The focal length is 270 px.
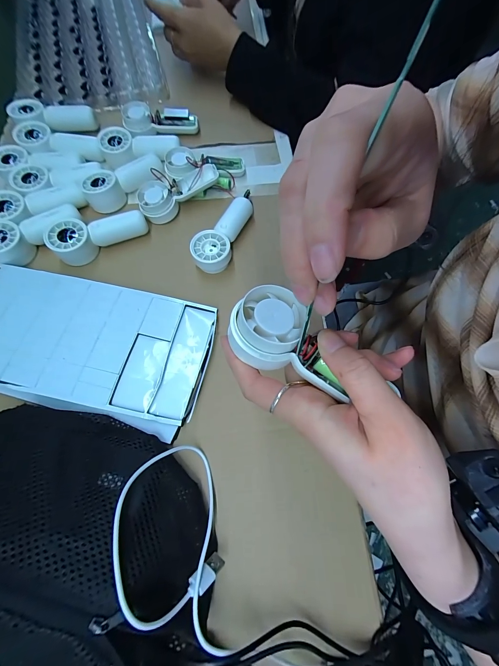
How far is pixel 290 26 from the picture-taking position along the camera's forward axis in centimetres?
45.2

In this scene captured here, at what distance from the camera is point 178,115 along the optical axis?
0.40 meters

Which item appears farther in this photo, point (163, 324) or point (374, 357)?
point (163, 324)

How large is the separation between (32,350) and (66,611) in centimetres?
22.3

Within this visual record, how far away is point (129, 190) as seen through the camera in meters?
0.38

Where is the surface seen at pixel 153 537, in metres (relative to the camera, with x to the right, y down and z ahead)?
(-0.071, 0.152, 0.203)

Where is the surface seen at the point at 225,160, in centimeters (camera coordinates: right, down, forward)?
(-3.2, -23.9, 37.1)

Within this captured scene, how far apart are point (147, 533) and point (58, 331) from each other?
0.22 metres

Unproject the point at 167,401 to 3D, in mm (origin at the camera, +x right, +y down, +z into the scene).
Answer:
(-82, 69, 276)

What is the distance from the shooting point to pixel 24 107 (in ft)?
1.31

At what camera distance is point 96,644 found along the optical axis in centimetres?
16.4

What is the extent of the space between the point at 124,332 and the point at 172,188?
0.661 feet

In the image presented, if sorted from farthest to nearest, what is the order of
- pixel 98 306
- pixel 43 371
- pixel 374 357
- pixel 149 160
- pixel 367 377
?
pixel 149 160
pixel 98 306
pixel 43 371
pixel 374 357
pixel 367 377

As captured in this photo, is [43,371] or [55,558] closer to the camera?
[55,558]

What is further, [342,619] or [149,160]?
[149,160]

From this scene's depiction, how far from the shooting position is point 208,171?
14.43 inches

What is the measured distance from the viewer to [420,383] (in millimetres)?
303

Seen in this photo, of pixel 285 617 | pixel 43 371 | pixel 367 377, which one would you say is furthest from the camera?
pixel 43 371

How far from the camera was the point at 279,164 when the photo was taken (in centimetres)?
40.1

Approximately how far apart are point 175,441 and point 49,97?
567 millimetres

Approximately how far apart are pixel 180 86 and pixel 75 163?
0.859 ft

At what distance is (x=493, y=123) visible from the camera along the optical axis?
0.668 ft

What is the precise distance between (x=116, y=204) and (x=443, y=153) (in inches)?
15.25
